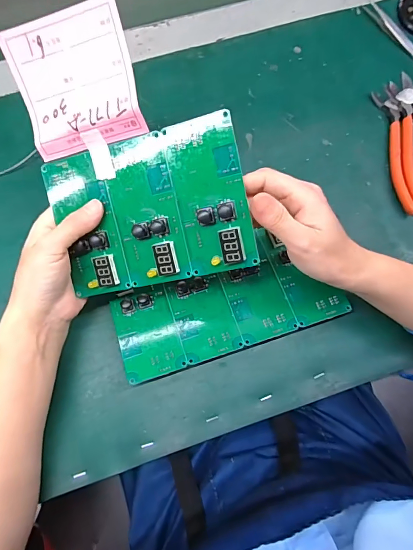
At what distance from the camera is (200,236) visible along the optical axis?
260 mm

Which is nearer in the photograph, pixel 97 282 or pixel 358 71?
pixel 97 282

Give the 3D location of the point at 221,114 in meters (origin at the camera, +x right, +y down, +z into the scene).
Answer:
(0.010, -0.106, 0.241)

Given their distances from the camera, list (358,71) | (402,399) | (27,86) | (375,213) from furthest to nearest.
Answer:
(402,399)
(358,71)
(375,213)
(27,86)

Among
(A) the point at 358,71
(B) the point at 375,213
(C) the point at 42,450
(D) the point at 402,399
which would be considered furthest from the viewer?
(D) the point at 402,399

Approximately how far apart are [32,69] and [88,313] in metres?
0.193

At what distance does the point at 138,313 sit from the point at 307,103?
289mm

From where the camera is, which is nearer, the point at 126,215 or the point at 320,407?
the point at 126,215

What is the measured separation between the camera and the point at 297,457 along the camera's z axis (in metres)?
0.394

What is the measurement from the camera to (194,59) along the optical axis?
400 millimetres

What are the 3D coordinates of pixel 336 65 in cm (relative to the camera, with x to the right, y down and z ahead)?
(14.7, -23.8, 41.2)

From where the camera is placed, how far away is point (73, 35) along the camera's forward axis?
0.241 metres

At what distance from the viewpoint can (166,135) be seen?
0.829ft

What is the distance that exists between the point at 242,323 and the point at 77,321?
147mm

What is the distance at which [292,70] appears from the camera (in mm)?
403

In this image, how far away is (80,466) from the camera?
29.7cm

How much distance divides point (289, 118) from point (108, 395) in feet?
1.086

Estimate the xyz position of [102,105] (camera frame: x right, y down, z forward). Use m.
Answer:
(-0.071, -0.116, 0.248)

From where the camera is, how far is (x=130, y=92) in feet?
0.790

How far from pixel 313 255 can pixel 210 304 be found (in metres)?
0.110

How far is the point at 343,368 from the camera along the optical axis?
324 millimetres

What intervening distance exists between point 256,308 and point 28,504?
0.229 metres

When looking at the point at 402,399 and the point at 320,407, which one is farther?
the point at 402,399
